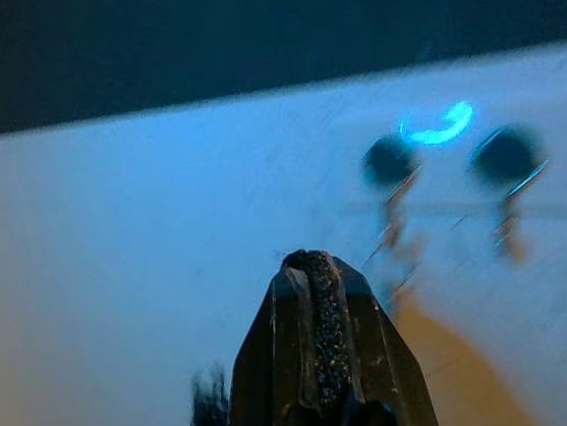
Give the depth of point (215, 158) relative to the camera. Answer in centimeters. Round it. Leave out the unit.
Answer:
20
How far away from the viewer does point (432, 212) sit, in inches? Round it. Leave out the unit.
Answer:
6
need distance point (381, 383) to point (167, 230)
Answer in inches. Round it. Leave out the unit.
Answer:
7
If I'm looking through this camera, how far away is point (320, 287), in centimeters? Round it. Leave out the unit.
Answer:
8
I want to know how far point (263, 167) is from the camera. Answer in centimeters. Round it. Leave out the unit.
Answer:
19
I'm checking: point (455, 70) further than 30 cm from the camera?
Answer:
Nope
